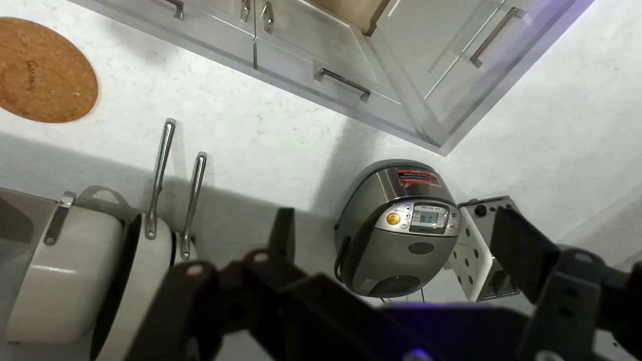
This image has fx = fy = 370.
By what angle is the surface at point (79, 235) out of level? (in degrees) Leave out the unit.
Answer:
87
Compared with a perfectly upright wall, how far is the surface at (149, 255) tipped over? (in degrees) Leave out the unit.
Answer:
14
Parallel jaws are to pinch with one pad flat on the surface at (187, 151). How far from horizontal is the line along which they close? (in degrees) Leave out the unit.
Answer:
90
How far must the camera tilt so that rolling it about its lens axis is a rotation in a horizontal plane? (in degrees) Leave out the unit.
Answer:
44
